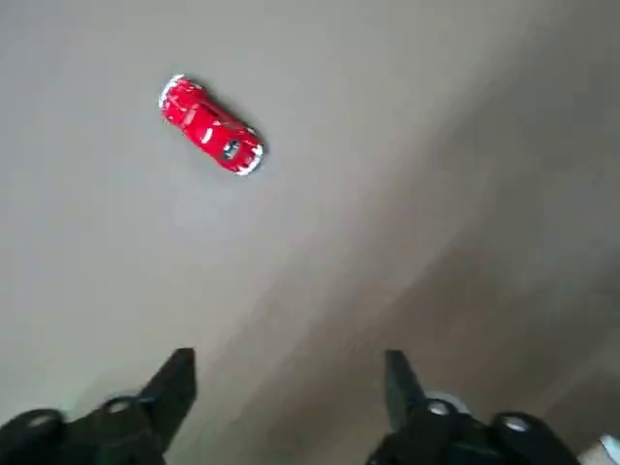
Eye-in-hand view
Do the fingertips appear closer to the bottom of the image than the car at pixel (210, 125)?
Yes.

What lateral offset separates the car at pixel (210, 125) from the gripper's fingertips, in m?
My estimate is 0.094 metres to the left.

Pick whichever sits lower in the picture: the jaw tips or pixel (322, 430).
In the picture, pixel (322, 430) appears lower than the jaw tips.

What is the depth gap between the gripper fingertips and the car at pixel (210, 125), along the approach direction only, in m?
Around 0.227 metres forward.

